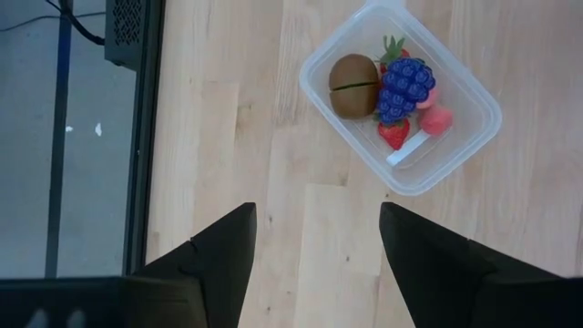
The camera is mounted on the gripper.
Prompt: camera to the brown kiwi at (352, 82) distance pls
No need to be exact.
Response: About 29 cm

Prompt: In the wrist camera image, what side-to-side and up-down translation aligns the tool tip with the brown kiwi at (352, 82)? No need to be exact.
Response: Right by 5 cm, up by 3 cm

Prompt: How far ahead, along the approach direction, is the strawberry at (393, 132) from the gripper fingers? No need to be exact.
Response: About 20 cm

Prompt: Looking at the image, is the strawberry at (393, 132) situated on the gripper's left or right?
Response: Right

